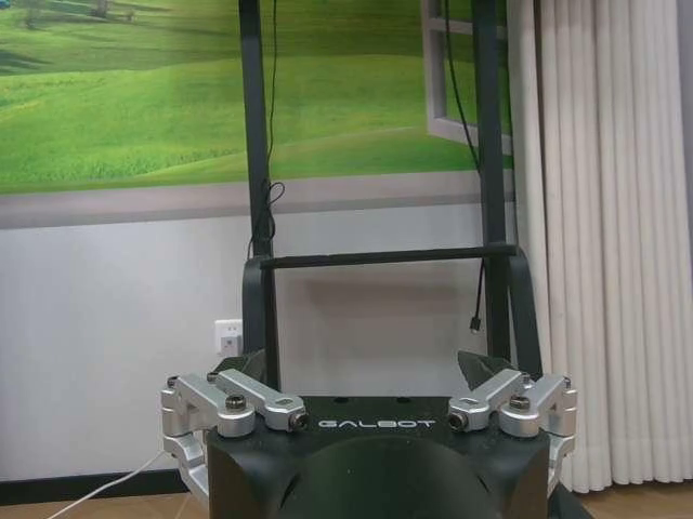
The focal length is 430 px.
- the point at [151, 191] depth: 1023 millimetres.
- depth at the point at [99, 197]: 1018 millimetres.
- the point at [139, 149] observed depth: 1019 millimetres.
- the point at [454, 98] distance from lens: 1049 millimetres.
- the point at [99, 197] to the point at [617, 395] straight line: 1288 millimetres.
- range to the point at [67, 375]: 1031 millimetres.
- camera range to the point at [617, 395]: 941 millimetres.
